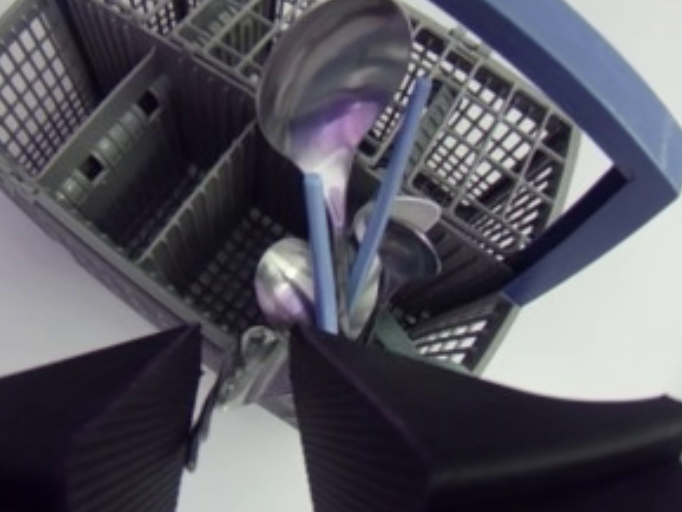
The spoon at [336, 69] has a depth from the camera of 4.9 in.
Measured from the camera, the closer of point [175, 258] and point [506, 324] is point [506, 324].
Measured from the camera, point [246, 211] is 10.6 in away.
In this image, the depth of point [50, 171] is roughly 6.7 in.
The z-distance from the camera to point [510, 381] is 11.6 in.
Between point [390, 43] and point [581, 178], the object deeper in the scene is point [581, 178].
